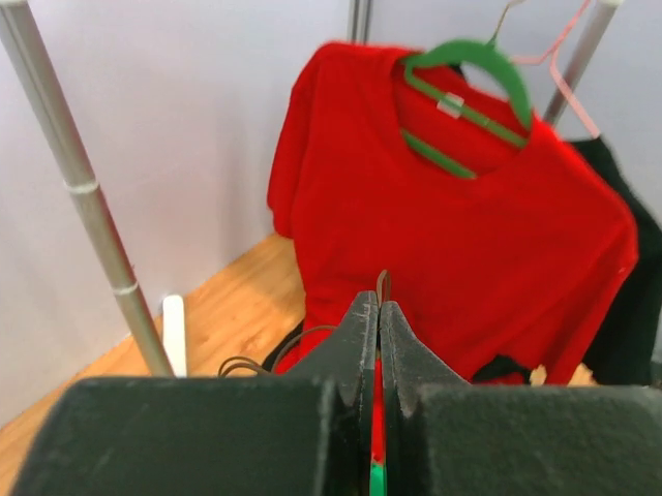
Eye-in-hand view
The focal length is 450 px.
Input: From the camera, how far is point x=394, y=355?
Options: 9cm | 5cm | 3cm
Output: 9cm
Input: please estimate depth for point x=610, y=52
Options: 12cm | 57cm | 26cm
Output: 57cm
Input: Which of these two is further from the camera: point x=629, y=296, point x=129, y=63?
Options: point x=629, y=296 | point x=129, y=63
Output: point x=129, y=63
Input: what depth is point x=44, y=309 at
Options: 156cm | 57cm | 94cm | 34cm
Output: 57cm
